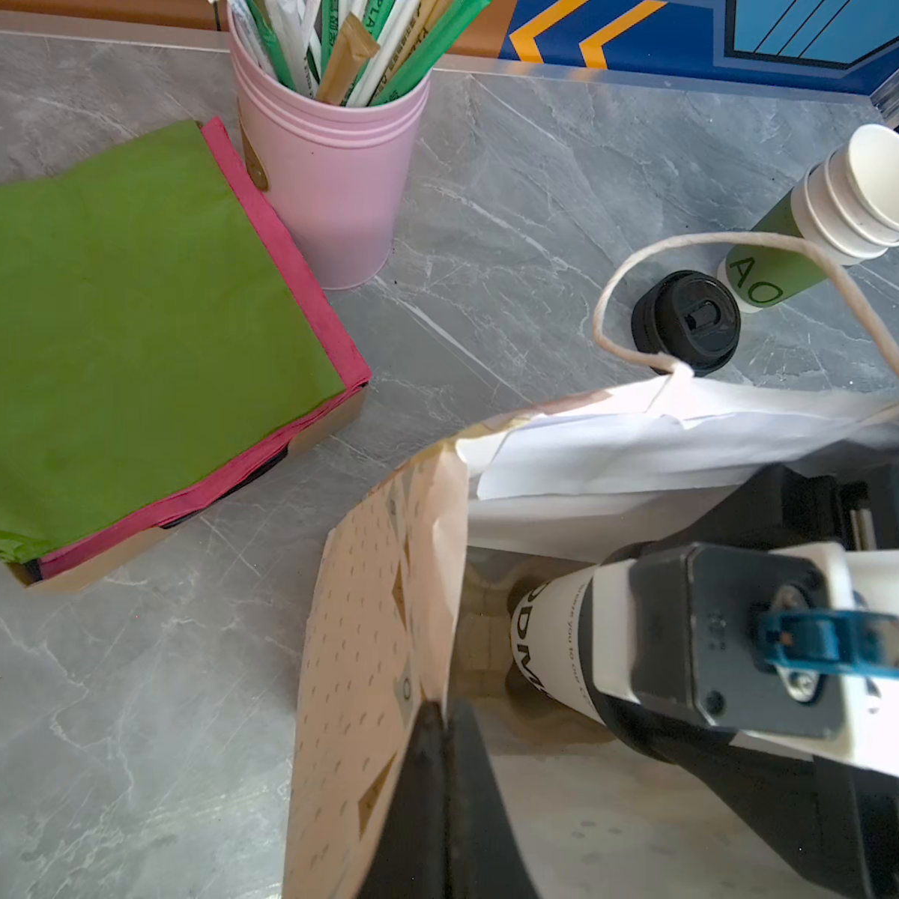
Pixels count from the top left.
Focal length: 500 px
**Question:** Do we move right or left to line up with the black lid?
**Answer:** right

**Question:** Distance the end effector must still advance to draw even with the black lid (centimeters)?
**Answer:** approximately 36.4 cm

